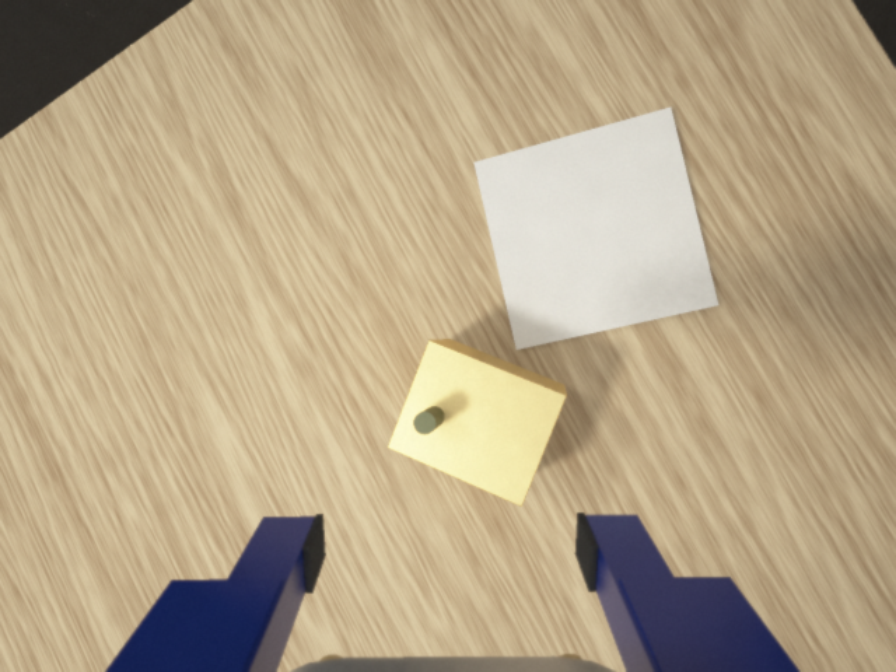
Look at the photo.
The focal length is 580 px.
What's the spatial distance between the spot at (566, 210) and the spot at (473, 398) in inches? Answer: 4.8 inches
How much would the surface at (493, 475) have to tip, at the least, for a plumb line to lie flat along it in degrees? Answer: 90 degrees
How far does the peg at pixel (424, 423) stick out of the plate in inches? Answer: 0.9 inches
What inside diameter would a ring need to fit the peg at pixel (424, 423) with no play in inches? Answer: 0.4 inches
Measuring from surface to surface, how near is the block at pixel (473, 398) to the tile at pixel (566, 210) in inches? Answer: 0.3 inches
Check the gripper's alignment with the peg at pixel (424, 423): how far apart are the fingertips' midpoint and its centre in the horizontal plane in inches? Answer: 1.3 inches
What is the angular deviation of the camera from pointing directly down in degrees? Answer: 10 degrees
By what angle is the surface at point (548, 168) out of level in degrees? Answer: 0 degrees
